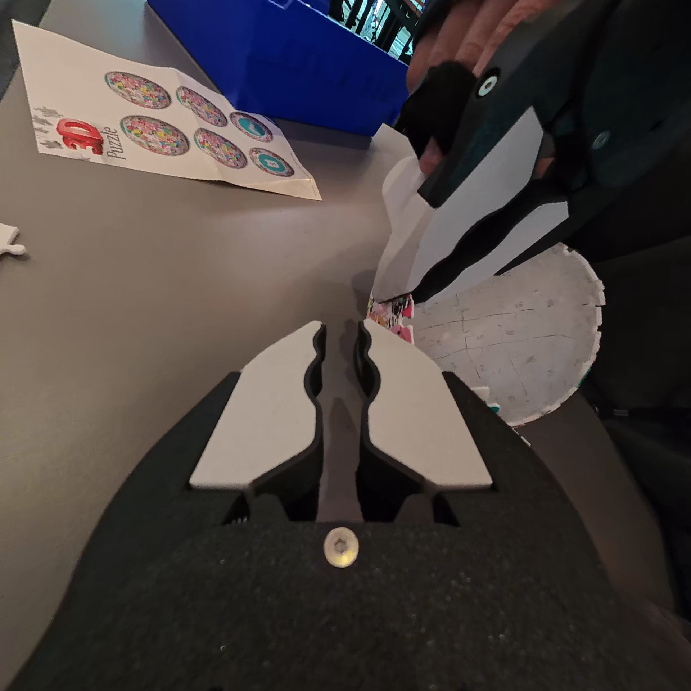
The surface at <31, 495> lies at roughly 10 centimeters from the camera.
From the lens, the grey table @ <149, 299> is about 16 centimeters away.
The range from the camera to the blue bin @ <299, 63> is 30 centimeters.
